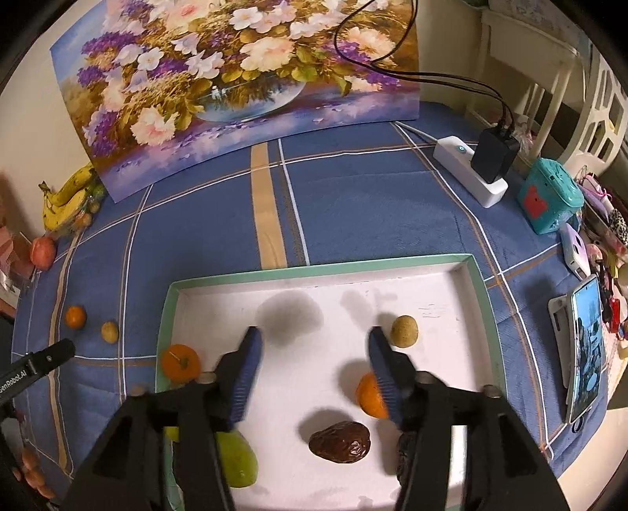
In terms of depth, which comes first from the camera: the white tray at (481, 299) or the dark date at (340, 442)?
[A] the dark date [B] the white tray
A
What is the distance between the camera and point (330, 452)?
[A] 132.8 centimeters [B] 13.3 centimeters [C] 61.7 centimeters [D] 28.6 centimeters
B
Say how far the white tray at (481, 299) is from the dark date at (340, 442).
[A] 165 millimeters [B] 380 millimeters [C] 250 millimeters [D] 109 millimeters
A
